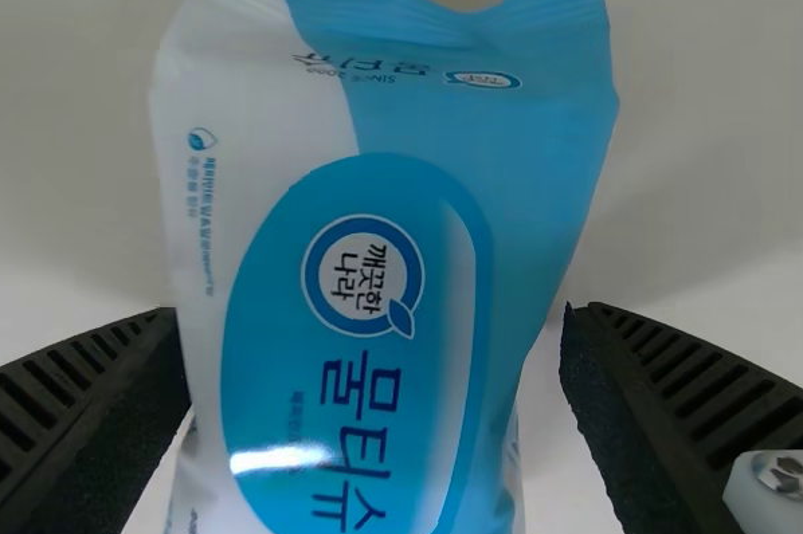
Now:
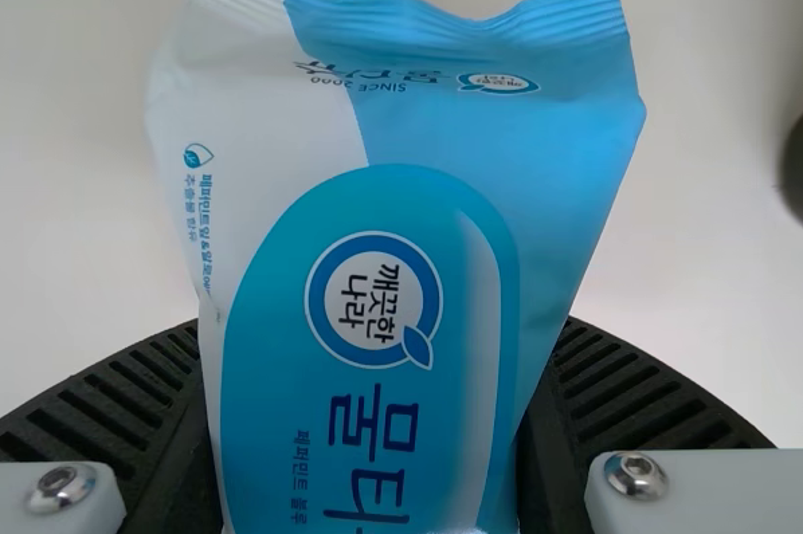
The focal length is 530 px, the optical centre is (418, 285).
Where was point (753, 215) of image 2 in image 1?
out of view
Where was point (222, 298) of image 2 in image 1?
moved
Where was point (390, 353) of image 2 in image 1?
moved
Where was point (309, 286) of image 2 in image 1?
moved
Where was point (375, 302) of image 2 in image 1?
moved
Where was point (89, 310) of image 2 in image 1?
out of view
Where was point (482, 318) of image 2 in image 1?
moved
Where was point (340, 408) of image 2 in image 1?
moved
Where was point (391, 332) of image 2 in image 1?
moved
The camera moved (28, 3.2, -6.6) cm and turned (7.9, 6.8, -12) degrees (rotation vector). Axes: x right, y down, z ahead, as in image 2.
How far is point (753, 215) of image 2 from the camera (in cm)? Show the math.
Match in image 1: out of view, so can't triangulate
Depth by eye ≈ 22.4 cm
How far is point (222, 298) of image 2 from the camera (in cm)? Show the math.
Match in image 1: it moved, so can't triangulate
Depth by eye ≈ 7.7 cm
